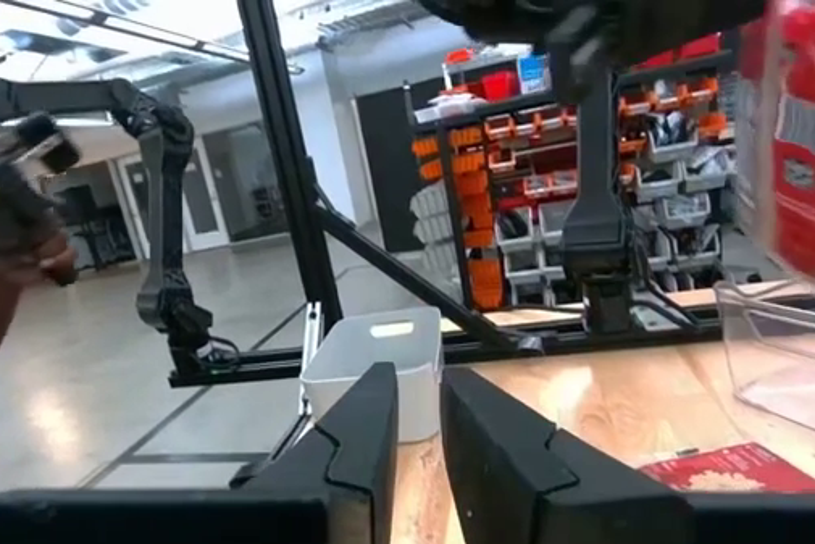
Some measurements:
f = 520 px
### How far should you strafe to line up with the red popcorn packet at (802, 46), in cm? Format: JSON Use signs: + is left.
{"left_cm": -24.9}

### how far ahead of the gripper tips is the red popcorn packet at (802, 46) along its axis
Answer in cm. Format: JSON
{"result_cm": 24.4}

